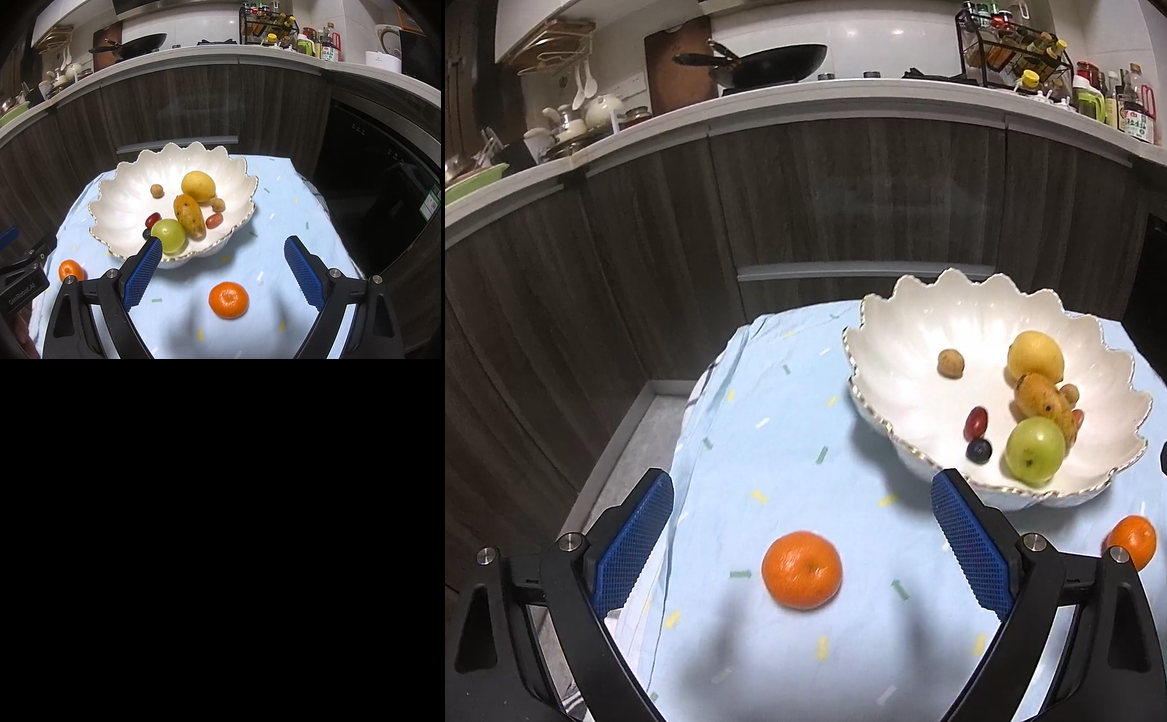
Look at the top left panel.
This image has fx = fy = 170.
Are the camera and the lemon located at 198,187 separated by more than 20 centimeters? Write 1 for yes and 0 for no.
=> 1
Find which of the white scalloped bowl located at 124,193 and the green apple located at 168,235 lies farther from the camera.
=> The white scalloped bowl sits farther back.
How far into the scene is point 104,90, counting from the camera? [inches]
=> Estimated at 19.6 inches.
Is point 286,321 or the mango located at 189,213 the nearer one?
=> That would be point 286,321.
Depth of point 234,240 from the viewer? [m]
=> About 0.252 meters.
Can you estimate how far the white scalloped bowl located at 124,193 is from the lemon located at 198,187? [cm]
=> Around 15.9 centimeters, point to point.
